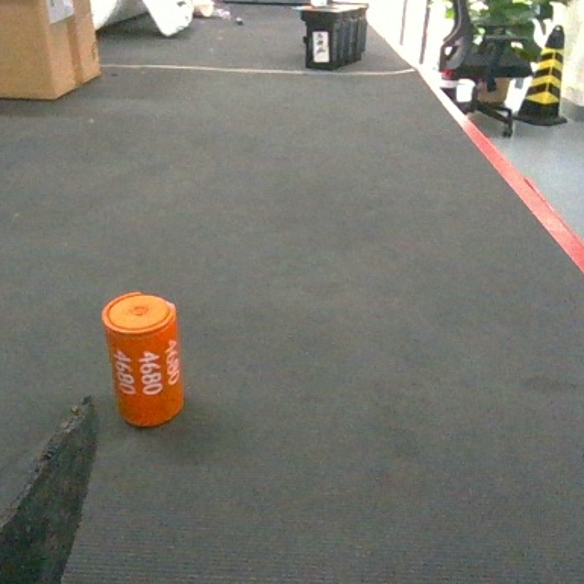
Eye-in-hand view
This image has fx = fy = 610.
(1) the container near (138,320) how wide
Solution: Approximately 4.5 centimetres.
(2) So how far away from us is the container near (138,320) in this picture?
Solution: Approximately 38.0 centimetres.
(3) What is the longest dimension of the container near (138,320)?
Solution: Approximately 8.8 centimetres.
